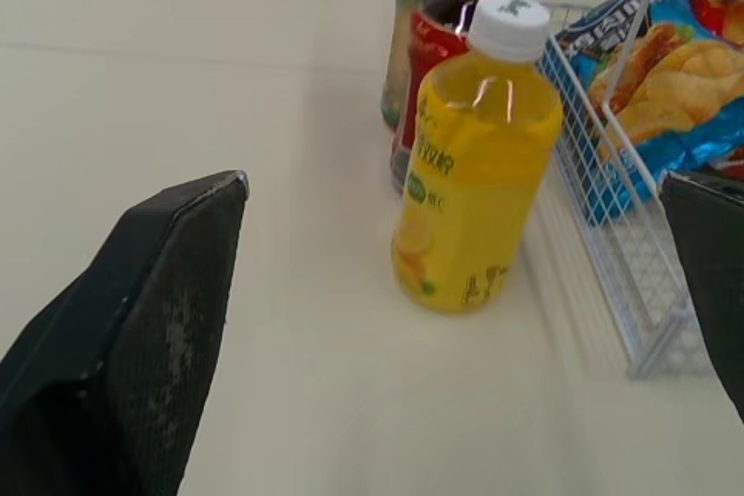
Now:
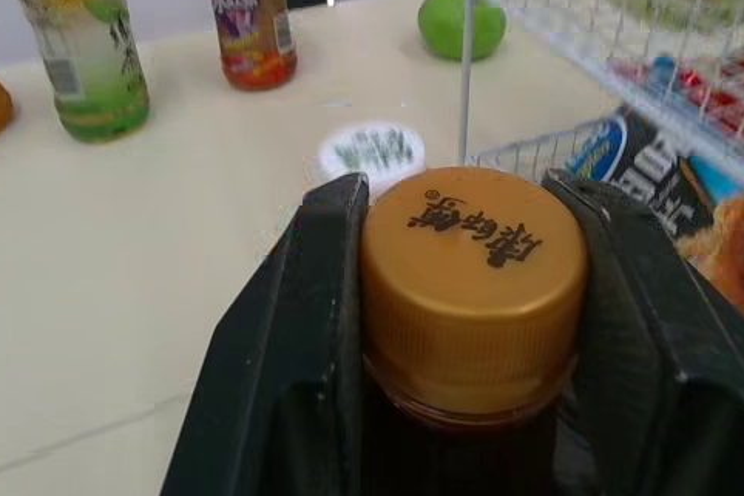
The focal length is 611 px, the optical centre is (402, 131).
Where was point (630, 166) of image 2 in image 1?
[619, 8]
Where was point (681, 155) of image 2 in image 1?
[648, 2]
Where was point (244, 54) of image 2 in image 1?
out of view
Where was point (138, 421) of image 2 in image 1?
[296, 70]
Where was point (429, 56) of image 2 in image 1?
out of view
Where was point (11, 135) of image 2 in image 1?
out of view
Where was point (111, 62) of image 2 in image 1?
out of view
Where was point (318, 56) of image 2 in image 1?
out of view
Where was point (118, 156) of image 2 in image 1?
out of view
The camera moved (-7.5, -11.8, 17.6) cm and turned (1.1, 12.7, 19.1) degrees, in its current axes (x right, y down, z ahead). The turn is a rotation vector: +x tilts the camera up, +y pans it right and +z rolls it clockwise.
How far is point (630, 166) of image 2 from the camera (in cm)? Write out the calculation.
Same point in image 1: (619, 8)
Lens distortion: small
Without the rotation = (619, 8) rotated by (-1.1, -12.7, -19.1) degrees = (430, -14)
Parallax in x = 430 - 630 = -200 px
Pixels from centre = 430 - 402 = 28 px
Depth = (focal length * move right - pixels from centre * move ahead) / parallax = (611 * (-7.5) - 28 * 17.6) / (-200) = (-4582.5 - 492.8) / (-200) = -5075.3 / (-200) = 25.4 cm
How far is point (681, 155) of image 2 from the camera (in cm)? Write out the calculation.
Same point in image 1: (648, 2)
Lens distortion: small
Without the rotation = (648, 2) rotated by (-1.1, -12.7, -19.1) degrees = (453, -27)
Parallax in x = 453 - 681 = -228 px
Pixels from centre = 453 - 402 = 51 px
Depth = (focal length * move right - pixels from centre * move ahead) / parallax = (611 * (-7.5) - 51 * 17.6) / (-228) = (-4582.5 - 897.6) / (-228) = -5480.1 / (-228) = 24.0 cm
